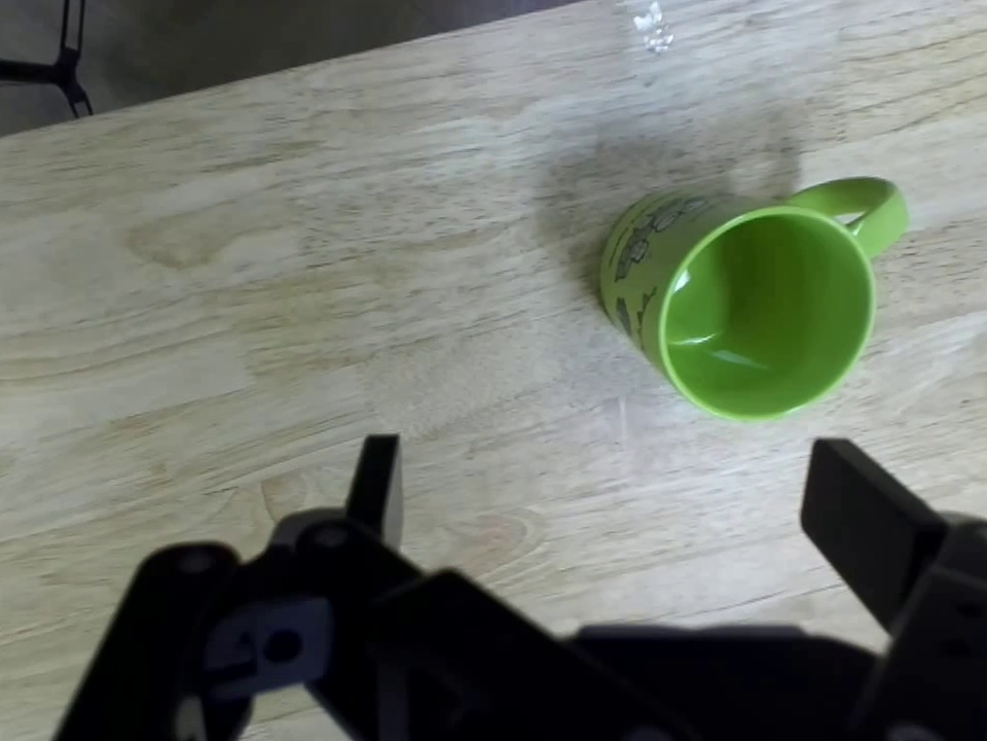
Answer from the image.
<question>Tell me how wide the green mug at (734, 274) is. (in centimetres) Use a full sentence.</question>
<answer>In reality, the green mug at (734, 274) is 10.7 cm wide.</answer>
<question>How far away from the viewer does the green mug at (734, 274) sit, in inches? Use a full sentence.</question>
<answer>The distance from the camera to the green mug at (734, 274) is 14.6 in.</answer>
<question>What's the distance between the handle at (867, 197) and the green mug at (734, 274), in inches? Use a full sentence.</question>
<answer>The Euclidean distance from the handle at (867, 197) to the green mug at (734, 274) measures 2.9 in.</answer>
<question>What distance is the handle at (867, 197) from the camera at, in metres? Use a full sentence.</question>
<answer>Relative to the camera, the handle at (867, 197) sits at a depth of 0.311 m.</answer>
